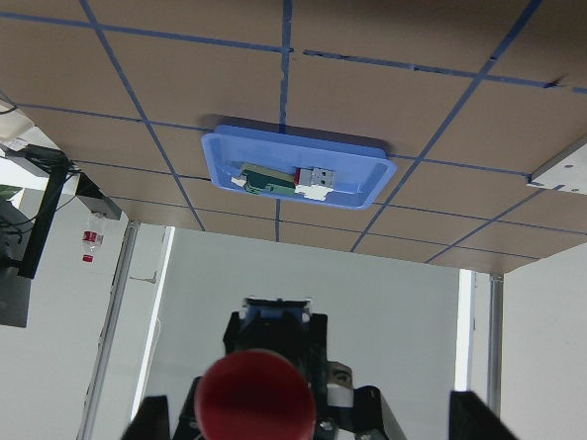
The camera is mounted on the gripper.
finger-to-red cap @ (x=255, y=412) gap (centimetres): 1.9
